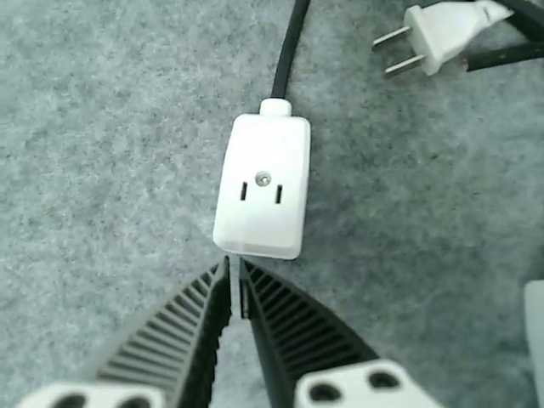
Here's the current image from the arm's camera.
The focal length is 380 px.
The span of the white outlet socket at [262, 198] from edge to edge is 3.0 centimeters.
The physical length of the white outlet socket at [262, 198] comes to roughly 5.7 centimeters.
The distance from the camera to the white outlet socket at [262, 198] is 12.8 centimeters.
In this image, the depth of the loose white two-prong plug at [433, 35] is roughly 13.5 centimeters.
